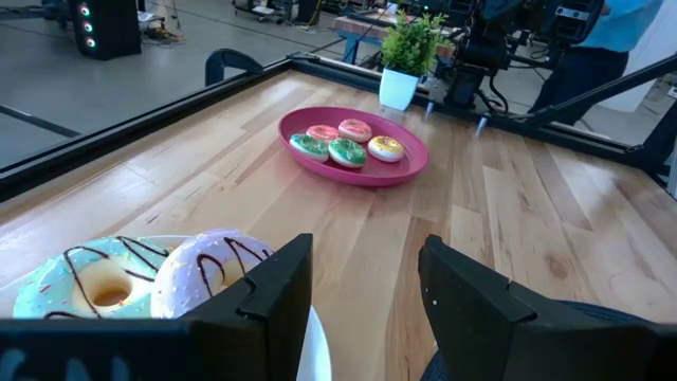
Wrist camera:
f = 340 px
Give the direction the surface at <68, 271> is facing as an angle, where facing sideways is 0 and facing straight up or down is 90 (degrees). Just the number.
79
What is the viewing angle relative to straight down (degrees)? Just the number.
58
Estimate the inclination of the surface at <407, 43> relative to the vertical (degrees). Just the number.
23
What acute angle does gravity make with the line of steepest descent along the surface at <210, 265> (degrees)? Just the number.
57
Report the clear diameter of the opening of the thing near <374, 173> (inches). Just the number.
7.4
